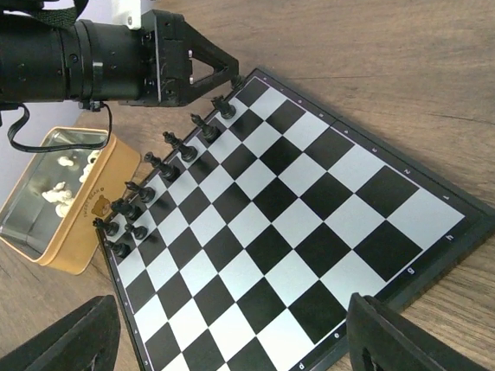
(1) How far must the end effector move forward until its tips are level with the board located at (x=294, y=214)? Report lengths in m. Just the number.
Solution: 0.174
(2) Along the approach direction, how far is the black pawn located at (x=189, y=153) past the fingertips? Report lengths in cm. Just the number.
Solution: 28.5
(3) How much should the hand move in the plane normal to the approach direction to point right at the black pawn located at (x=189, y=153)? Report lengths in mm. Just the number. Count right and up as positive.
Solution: [-47, -45]
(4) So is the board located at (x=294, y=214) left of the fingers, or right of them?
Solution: right
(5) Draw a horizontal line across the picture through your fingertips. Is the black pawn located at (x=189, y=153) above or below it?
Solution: above
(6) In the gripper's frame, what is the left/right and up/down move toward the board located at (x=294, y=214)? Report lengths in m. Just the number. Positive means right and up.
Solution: [0.052, -0.061]
